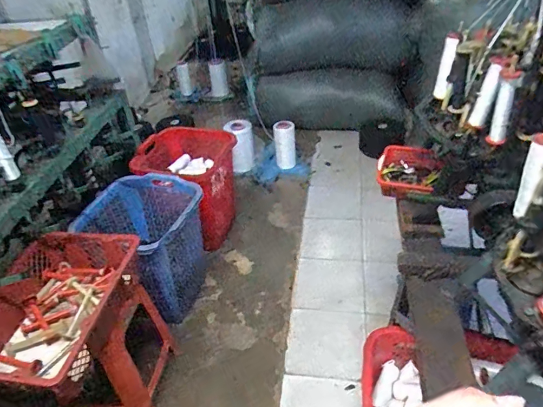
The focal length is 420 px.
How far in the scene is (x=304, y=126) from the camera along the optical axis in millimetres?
2688

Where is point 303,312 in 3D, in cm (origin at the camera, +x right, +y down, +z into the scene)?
(13.0, 43.4, 167.9)

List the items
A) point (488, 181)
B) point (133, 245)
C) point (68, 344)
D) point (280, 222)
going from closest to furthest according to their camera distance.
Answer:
point (488, 181) → point (68, 344) → point (133, 245) → point (280, 222)

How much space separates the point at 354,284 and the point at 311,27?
5.566 feet

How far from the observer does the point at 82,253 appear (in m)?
1.258

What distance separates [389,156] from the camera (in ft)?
3.768

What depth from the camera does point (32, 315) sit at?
1.132m

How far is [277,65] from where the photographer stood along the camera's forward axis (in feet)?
8.817

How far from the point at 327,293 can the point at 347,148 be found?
40.10 inches

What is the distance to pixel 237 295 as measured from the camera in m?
1.785

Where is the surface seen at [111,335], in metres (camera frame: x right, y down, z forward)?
(-0.460, 0.381, 1.210)

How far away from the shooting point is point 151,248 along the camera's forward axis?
1.388 metres

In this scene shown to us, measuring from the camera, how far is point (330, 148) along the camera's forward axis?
253.1 cm

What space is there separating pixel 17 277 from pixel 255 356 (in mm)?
839

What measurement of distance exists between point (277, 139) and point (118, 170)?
36.74 inches

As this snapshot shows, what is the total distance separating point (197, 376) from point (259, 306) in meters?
0.361

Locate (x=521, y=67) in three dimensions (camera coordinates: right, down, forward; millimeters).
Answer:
(465, -253, 780)

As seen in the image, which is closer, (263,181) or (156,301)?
(156,301)

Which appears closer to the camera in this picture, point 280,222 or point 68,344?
point 68,344

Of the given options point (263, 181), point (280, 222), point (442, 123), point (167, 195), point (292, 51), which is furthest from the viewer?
point (292, 51)

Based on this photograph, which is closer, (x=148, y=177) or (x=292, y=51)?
(x=148, y=177)

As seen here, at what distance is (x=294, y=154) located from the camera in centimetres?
246.3

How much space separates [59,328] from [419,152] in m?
1.083
